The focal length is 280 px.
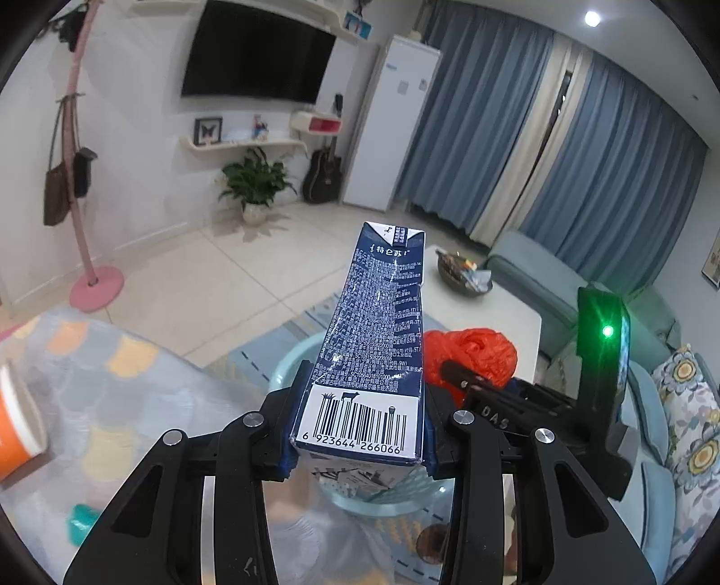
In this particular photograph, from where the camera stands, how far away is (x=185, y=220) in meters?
1.490

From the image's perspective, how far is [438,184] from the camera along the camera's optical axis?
7.781 feet

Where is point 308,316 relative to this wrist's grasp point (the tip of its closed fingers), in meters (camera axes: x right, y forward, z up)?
(-0.143, 0.632, -0.016)

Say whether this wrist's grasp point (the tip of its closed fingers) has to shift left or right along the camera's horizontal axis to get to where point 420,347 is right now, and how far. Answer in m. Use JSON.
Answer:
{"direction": "right", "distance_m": 0.022}

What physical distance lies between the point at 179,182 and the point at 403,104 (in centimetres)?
181.4

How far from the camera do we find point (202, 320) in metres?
1.099

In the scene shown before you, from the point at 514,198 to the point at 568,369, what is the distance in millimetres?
1606

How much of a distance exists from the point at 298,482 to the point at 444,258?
3.446 feet

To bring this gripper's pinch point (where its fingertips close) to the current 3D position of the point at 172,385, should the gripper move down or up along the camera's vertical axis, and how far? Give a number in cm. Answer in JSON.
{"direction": "down", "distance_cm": 3.5}

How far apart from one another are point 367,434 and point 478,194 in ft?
8.538

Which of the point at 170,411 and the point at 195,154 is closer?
the point at 170,411

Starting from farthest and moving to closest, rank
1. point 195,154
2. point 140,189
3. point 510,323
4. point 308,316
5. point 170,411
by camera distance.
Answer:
point 195,154 → point 140,189 → point 510,323 → point 308,316 → point 170,411

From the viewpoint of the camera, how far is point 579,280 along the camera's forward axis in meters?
1.667

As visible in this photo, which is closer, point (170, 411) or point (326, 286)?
point (170, 411)

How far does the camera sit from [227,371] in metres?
0.549

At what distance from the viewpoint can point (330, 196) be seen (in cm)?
242.6

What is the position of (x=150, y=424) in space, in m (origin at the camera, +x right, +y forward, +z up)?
(-0.154, 0.145, -0.094)

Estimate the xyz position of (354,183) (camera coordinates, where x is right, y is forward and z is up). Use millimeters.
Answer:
(-48, 2336, 1026)

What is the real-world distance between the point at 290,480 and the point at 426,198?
2.704 metres

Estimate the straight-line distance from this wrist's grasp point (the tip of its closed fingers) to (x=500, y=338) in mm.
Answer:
158

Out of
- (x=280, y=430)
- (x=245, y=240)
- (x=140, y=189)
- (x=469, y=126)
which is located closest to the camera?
(x=280, y=430)

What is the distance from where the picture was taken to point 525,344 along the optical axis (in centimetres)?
91.8

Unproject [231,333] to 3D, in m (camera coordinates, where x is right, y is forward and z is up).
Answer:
(-0.559, 1.105, -0.153)

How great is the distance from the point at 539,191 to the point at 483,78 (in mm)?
1146

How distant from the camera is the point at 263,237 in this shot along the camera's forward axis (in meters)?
1.734

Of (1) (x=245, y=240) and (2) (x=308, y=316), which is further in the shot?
(1) (x=245, y=240)

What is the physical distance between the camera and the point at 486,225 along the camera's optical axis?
2.283 m
